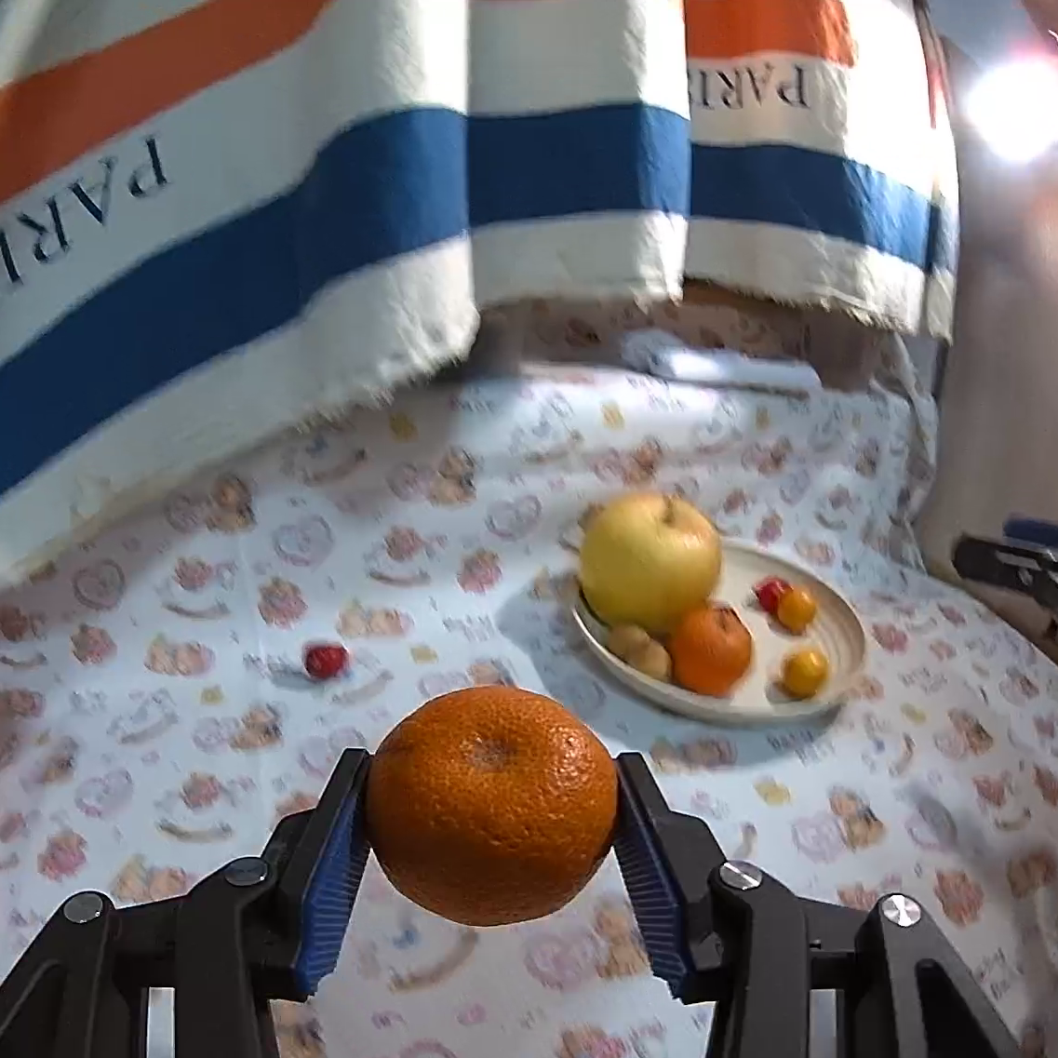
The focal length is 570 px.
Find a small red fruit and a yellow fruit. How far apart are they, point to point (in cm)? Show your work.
Small red fruit: pixel (327, 660), depth ≈ 31.4 cm
Yellow fruit: pixel (652, 555), depth ≈ 30.7 cm
Difference in the image plane ≈ 19.1 cm
Depth difference = 31.4 - 30.7 = 0.7 cm
Total distance = √(difference in the image plane² + depth difference²) = √(19.1² + 0.7²) = 19.1 cm
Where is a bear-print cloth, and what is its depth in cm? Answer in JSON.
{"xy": [114, 727], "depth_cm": 28.6}
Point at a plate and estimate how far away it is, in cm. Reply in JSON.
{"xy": [849, 638], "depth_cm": 31.7}
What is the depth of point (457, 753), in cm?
9.9
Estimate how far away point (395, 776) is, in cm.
9.8
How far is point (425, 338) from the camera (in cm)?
20.9
